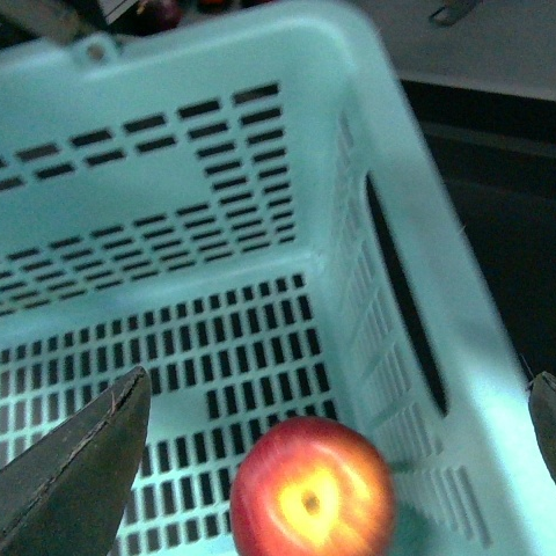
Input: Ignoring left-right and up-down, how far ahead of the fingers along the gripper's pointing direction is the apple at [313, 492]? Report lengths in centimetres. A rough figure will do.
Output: 6 centimetres
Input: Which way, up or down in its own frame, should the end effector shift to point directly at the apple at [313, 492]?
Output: down
